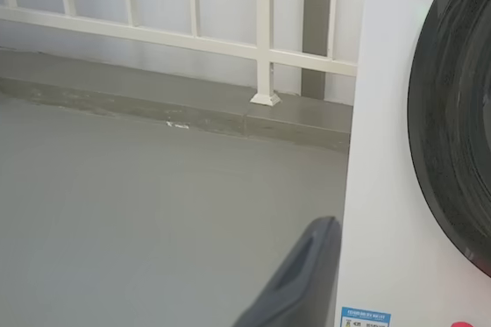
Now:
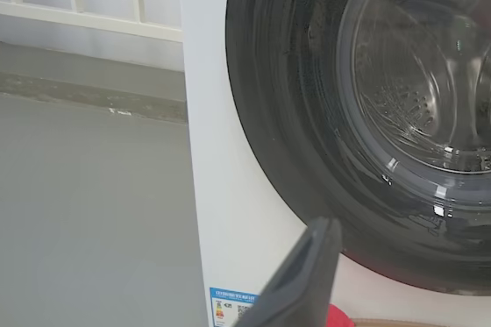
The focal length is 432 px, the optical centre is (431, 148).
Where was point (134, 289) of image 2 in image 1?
[236, 309]
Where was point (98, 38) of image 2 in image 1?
[150, 50]
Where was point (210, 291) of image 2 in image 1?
[342, 310]
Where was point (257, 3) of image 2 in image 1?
[445, 44]
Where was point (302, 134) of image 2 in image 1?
[463, 165]
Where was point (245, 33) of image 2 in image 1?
[429, 72]
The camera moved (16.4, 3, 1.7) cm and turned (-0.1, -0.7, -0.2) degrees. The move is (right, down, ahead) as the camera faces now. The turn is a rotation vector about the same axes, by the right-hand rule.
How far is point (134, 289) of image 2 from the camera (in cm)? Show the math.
In image 1: (236, 309)
Lens distortion: too large to triangulate
Depth ≈ 66.5 cm
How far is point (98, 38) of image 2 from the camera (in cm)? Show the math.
In image 1: (150, 50)
Lens distortion: too large to triangulate
Depth ≈ 120.2 cm
